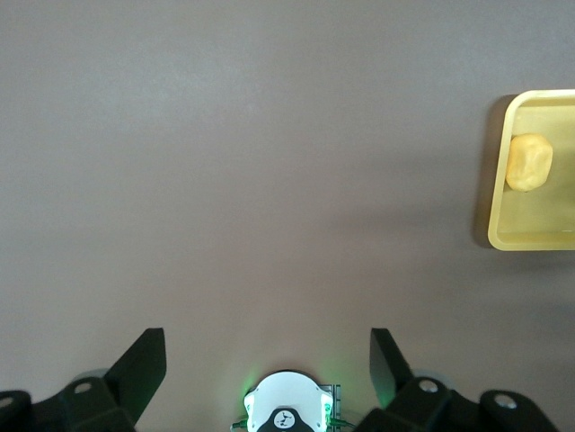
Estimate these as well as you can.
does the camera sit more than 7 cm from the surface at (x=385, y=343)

yes

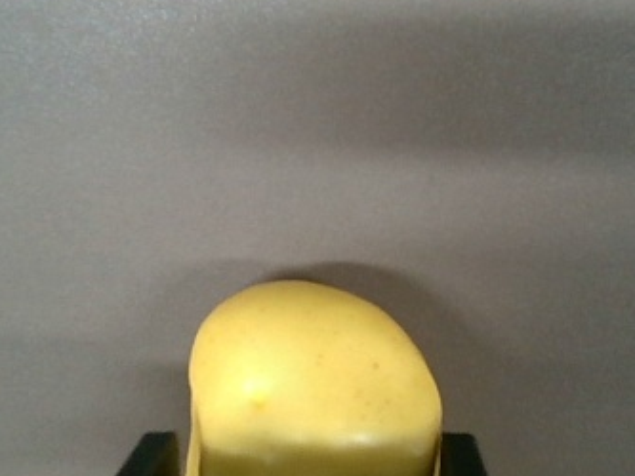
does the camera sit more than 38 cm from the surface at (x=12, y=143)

no

